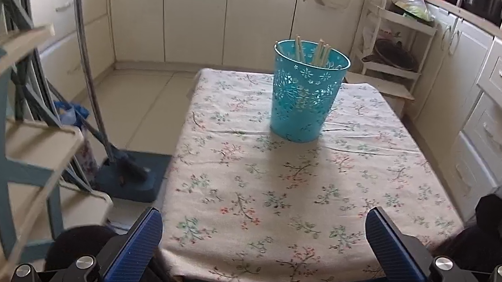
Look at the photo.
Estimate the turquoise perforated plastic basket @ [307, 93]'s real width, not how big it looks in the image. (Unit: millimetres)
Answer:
114
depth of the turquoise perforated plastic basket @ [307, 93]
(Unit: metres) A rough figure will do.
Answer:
0.40
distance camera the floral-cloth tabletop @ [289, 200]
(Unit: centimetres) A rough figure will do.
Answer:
37
